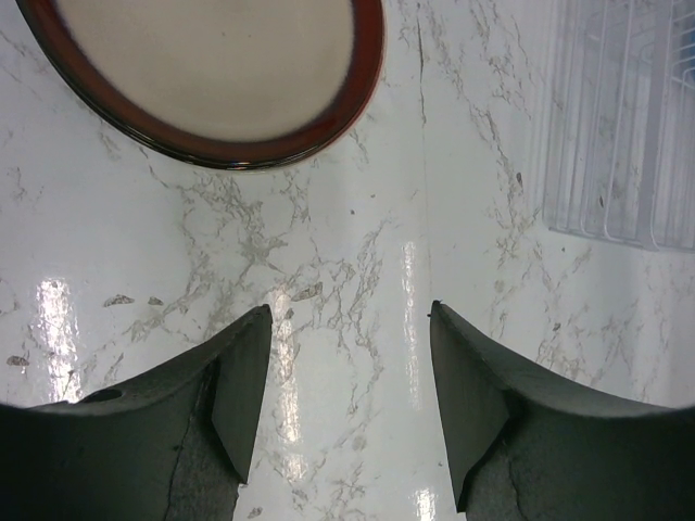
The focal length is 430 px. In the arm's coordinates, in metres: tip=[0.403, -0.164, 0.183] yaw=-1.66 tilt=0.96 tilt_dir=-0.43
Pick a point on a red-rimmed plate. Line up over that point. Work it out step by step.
Red-rimmed plate: pixel (80, 42)
Where the gripper would land: (247, 289)
Error right in the image ≈ -0.096 m
Error up in the image ≈ 0.135 m
Image right, in the arm's axes = (cos(yaw), sin(yaw)) = (cos(-1.66), sin(-1.66)) = (-0.089, -0.996)
Image up, in the arm's axes = (-sin(yaw), cos(yaw)) = (0.996, -0.089)
Move = error right × image right + error up × image up = -0.096 × (-0.089, -0.996) + 0.135 × (0.996, -0.089) = (0.143, 0.084) m
Goal = tip + move = (0.403, -0.164) + (0.143, 0.084) = (0.546, -0.080) m
Distance to move = √(0.143² + 0.084²) = 0.166 m
Lined up before moving (within 0.02 m)? 0.166 ≥ 0.02, so no
